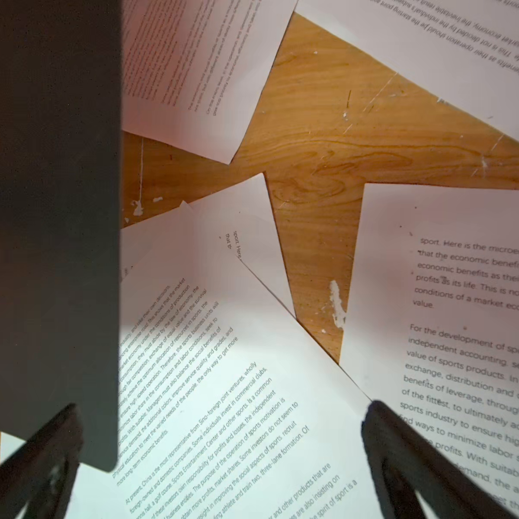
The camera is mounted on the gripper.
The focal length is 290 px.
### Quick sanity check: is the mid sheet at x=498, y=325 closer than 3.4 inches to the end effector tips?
no

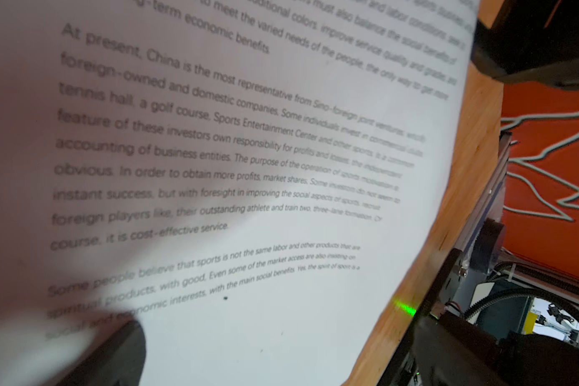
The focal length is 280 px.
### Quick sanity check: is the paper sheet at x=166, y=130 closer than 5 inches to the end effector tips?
yes

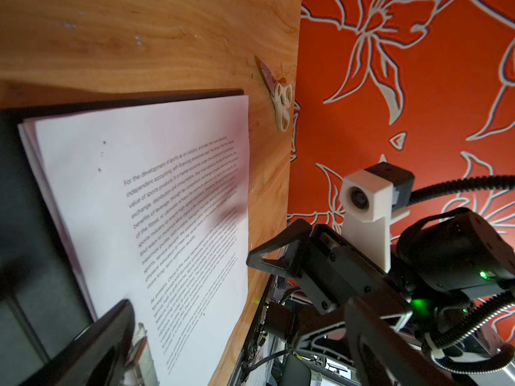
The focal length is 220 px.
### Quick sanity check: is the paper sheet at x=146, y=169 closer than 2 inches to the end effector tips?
no

